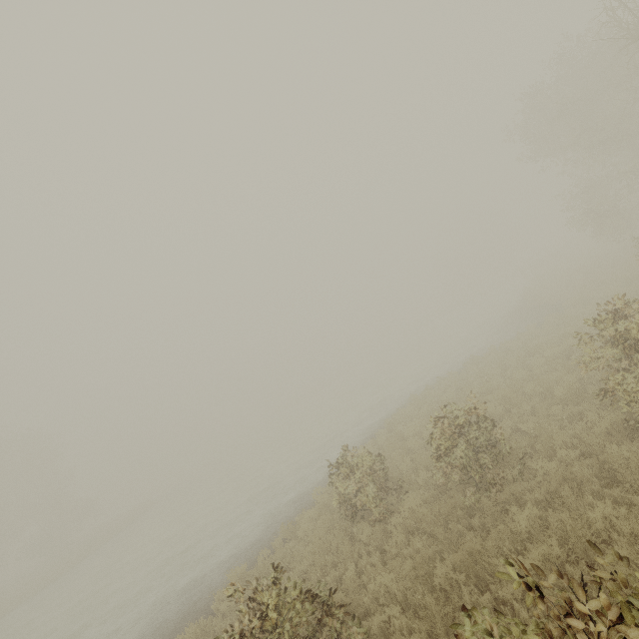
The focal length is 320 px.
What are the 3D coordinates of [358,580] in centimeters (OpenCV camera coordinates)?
(82, 546, 668)

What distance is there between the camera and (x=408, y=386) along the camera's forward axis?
2383 cm

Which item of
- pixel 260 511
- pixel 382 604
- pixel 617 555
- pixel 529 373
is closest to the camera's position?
pixel 617 555

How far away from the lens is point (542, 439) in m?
7.56

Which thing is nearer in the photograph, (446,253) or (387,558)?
(387,558)

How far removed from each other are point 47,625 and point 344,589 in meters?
22.5

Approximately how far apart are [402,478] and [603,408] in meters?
5.79

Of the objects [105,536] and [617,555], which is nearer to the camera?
[617,555]

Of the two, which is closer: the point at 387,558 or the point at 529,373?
the point at 387,558

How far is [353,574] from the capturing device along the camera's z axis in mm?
7297

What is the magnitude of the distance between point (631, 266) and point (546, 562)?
20690 millimetres

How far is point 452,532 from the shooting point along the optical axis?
663 cm

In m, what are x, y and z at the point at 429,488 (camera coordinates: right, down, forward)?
(3.15, 4.83, 9.12)

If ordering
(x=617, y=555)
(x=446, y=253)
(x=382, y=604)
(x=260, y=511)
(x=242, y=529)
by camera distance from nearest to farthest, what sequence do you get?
(x=617, y=555)
(x=382, y=604)
(x=242, y=529)
(x=260, y=511)
(x=446, y=253)

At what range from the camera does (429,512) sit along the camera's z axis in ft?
23.6
